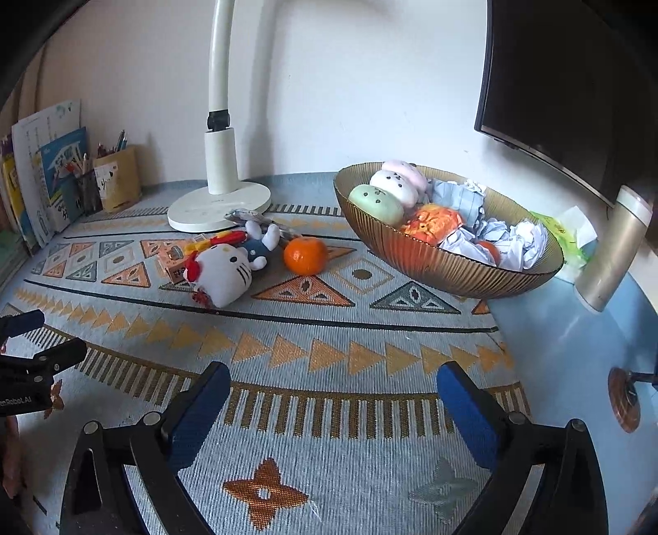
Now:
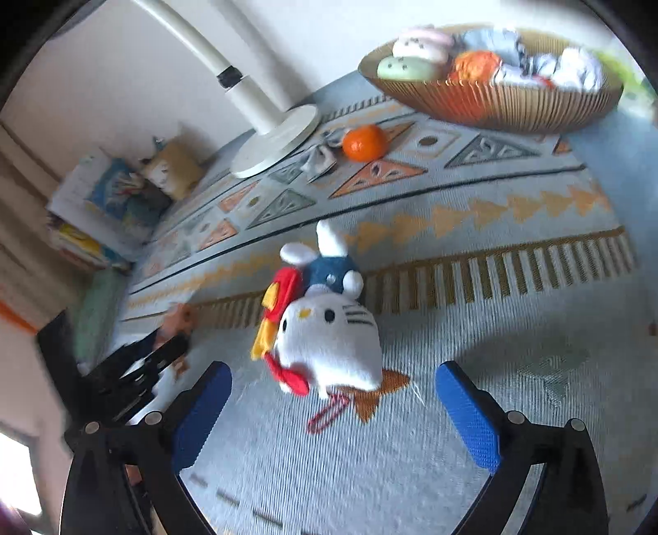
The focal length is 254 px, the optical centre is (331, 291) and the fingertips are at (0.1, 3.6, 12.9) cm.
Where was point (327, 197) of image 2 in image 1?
[250, 294]
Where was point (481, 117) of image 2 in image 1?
[420, 270]
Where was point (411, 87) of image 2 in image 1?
[372, 222]
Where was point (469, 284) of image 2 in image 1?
[372, 422]
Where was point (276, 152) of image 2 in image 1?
[215, 221]
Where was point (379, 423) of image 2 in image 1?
[275, 531]
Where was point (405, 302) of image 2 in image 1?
[309, 428]
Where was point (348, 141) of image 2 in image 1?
[292, 247]
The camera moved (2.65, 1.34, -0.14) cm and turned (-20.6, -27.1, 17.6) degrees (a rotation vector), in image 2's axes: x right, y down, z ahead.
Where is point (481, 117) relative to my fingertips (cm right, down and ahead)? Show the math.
In image 1: (420, 270)
Lens distortion: too large to triangulate
Depth by eye ≈ 11.0 cm
Right of the camera ≈ 9.4 cm
Down from the camera ≈ -10.8 cm
Offset = (right, down, depth) - fingertips = (9.4, -10.8, 11.0) - (0.1, 3.6, 12.9) = (9.3, -14.4, -1.9) cm
Between the fingers? no
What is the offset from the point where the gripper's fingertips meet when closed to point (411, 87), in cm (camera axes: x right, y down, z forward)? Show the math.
In image 1: (372, 222)
Lens distortion: too large to triangulate
Depth by eye ≈ 11.4 cm
Right of the camera ≈ 4.9 cm
Down from the camera ≈ -12.6 cm
Offset = (right, down, depth) - fingertips = (4.9, -12.6, 11.4) - (0.1, 3.6, 12.9) = (4.8, -16.2, -1.5) cm
Between the fingers? no
